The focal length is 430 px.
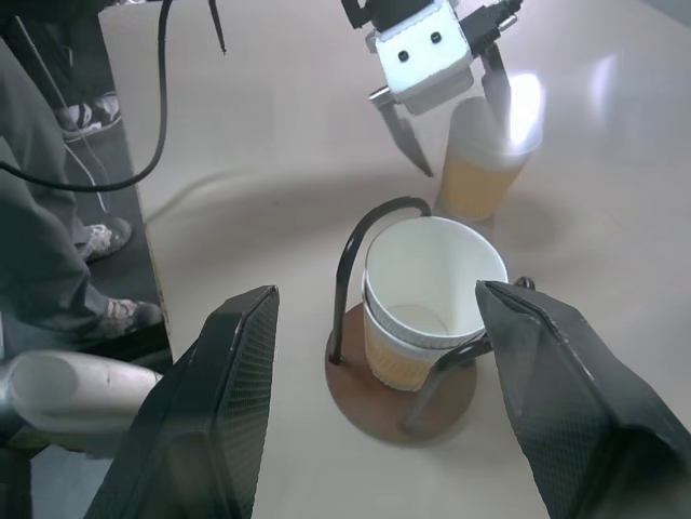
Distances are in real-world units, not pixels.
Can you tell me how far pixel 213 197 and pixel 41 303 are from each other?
0.715m

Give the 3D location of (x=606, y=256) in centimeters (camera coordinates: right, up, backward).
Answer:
(22.4, 0.2, -35.3)

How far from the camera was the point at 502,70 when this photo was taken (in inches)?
12.08

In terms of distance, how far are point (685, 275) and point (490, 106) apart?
214 mm

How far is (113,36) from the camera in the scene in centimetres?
52.6

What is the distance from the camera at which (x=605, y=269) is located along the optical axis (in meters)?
0.345

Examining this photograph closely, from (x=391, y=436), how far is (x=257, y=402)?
0.684 feet

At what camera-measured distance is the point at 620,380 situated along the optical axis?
0.207 ft

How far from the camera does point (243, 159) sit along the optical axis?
0.415 metres

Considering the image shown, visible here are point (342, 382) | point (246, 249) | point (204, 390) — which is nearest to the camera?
point (204, 390)

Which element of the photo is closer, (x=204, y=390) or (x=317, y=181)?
(x=204, y=390)

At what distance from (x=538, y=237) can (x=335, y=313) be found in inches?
8.38

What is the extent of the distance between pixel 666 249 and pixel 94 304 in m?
1.079

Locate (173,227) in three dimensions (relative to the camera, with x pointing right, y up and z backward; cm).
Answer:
(-14.2, 2.7, -36.2)

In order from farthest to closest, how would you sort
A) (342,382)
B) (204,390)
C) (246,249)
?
(246,249), (342,382), (204,390)

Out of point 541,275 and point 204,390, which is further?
point 541,275

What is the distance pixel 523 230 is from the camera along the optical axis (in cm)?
36.7

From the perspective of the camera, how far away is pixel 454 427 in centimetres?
26.7

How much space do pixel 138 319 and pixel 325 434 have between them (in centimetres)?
99.3

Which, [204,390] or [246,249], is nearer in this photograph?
[204,390]

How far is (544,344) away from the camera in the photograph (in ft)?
0.232

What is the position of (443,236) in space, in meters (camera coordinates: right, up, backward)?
(0.054, 0.012, -0.224)

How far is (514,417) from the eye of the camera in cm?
8.5
